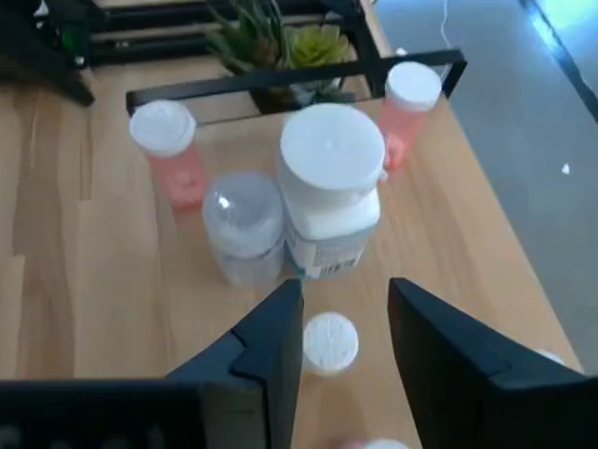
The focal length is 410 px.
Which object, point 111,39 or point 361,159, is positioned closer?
point 361,159

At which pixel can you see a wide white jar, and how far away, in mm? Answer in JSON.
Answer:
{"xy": [330, 187], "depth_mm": 140}

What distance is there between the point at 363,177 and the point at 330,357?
2.43 inches

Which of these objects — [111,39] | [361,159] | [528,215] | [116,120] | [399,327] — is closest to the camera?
[399,327]

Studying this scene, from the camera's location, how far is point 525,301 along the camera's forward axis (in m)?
0.214

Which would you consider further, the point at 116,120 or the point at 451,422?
the point at 116,120

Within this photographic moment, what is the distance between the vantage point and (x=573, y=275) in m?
1.300

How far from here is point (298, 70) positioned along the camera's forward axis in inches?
9.09

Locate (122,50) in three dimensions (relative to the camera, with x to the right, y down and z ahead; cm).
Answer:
(-19.7, -19.4, 45.4)

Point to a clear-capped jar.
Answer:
(241,225)

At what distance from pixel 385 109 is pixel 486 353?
0.528 ft

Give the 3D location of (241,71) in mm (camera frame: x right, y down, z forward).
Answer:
(-52, -137, 362)

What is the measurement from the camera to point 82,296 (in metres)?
0.349

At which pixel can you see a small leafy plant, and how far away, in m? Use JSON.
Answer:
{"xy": [270, 44], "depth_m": 0.353}

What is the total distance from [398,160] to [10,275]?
0.339 m

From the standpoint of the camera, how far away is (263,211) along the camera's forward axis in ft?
0.528

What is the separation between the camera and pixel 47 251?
36.4cm

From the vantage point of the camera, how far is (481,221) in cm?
23.3

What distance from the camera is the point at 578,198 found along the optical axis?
1.433 meters

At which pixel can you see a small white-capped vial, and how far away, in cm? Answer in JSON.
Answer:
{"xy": [329, 343], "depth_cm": 12.9}

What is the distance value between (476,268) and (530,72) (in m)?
1.870
